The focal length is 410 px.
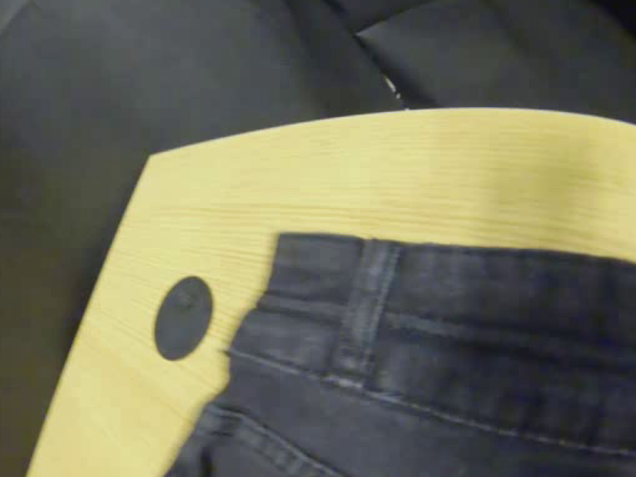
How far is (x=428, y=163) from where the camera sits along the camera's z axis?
181 mm

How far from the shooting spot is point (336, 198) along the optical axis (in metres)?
0.205

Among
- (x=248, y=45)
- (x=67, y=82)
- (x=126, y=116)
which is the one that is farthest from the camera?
(x=248, y=45)

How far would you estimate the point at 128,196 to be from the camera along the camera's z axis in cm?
34.5

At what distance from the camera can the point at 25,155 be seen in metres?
0.259

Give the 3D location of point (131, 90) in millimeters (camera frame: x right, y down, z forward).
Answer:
(-156, -169, 333)

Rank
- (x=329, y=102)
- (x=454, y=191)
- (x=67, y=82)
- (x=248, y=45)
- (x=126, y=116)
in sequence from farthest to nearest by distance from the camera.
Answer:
1. (x=329, y=102)
2. (x=248, y=45)
3. (x=126, y=116)
4. (x=67, y=82)
5. (x=454, y=191)

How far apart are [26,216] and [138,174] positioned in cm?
11.9

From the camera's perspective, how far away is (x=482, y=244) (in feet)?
0.490

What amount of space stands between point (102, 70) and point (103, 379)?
31.5 cm

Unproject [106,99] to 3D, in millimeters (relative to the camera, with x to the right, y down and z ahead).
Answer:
(-174, -157, 317)

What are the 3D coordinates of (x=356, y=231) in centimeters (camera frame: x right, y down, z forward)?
(1.8, -0.4, 18.9)

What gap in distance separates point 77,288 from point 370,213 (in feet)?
0.858

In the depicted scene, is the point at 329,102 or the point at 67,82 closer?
the point at 67,82

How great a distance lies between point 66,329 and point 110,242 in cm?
10.0

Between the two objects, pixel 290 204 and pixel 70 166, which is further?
pixel 70 166

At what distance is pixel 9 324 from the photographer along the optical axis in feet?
0.790

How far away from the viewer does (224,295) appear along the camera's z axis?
0.717 ft

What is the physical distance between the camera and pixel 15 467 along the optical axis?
227 mm

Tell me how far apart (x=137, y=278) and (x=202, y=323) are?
0.315ft

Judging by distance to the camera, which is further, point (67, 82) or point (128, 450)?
point (67, 82)

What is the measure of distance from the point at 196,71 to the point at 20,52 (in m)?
0.171

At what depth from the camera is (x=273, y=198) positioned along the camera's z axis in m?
0.233
